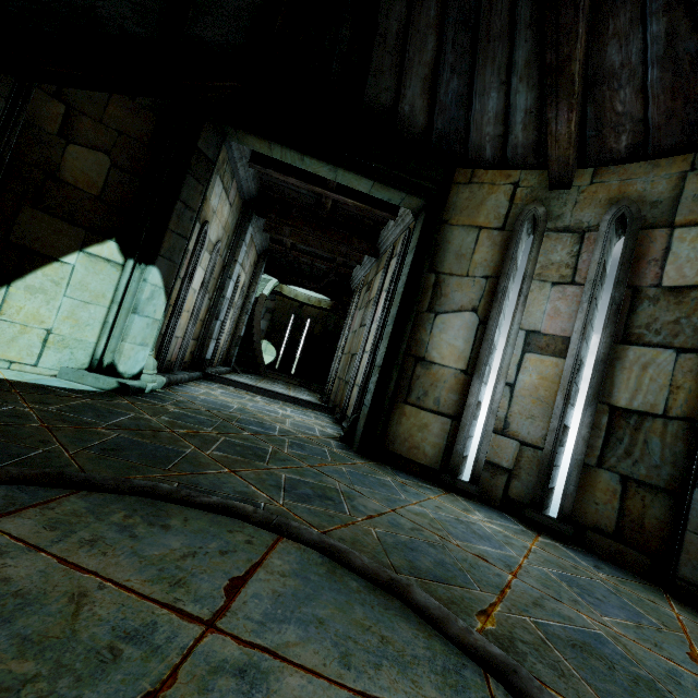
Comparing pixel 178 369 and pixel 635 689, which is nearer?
pixel 635 689

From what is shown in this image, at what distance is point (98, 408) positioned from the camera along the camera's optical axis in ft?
10.7

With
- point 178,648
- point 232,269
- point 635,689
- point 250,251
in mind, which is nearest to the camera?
point 178,648

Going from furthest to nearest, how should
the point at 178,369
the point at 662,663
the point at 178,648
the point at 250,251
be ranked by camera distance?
the point at 250,251 > the point at 178,369 > the point at 662,663 > the point at 178,648

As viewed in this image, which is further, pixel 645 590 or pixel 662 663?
pixel 645 590

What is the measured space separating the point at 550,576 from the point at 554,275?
10.3ft

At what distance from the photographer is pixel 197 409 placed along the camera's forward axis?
4445 millimetres

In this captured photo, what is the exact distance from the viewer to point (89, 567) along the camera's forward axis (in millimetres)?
1296

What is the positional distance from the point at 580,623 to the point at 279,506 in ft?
6.11

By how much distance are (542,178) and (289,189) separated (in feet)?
16.2

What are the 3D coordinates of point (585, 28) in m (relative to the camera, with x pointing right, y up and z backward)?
(1.80, 2.43, -2.65)

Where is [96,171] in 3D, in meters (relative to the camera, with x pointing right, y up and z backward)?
(-2.83, 1.99, -3.91)

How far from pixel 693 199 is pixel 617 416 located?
2.30m

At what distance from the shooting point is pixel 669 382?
128 inches

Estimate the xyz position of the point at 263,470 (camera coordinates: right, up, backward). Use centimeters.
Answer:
(-71, -101, -291)

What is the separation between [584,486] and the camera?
3.49 meters

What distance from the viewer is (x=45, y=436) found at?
2.30m

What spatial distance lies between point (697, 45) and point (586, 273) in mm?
1944

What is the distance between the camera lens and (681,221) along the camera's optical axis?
3.51 meters

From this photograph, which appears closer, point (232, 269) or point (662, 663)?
point (662, 663)

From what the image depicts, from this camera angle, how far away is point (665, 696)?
5.08 feet

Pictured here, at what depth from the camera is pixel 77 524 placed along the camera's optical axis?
152 centimetres

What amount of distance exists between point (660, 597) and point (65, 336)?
611 cm
